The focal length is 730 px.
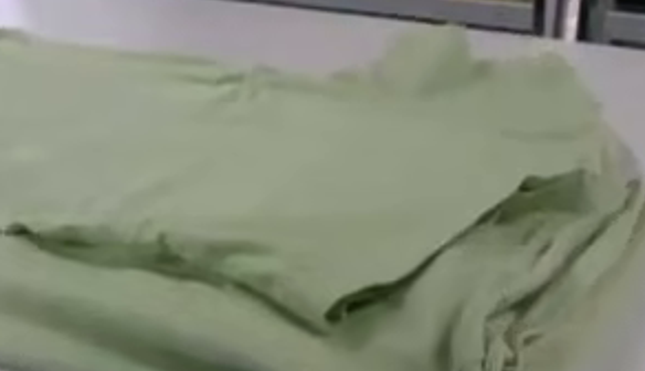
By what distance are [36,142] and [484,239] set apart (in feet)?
0.857

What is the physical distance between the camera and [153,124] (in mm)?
454

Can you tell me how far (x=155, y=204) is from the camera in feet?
1.206

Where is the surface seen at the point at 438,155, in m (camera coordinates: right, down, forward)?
(0.064, -0.016, 0.393)

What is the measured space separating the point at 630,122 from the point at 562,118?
0.076 m

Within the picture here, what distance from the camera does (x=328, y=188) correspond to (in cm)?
37.0

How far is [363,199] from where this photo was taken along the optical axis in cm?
35.7

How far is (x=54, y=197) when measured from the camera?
0.385 metres

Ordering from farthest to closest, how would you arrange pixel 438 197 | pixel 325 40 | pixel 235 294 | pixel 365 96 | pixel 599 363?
pixel 325 40 > pixel 365 96 > pixel 438 197 > pixel 235 294 > pixel 599 363

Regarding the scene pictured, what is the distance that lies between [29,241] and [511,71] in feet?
1.022

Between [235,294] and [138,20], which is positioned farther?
[138,20]

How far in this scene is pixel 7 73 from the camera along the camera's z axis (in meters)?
0.544

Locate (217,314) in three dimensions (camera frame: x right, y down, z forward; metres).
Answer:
(-0.039, 0.050, 0.288)

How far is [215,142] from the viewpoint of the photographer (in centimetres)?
42.9

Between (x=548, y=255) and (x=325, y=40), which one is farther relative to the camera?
(x=325, y=40)

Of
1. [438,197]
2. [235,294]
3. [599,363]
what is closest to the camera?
[599,363]

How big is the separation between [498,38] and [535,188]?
34.4 cm

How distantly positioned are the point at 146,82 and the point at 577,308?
0.336m

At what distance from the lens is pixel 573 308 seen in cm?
28.5

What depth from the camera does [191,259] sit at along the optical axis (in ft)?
1.055

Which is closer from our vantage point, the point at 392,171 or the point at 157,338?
the point at 157,338

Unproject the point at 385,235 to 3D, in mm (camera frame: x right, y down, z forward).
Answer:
(29, 22, 323)

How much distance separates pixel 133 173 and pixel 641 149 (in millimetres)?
298
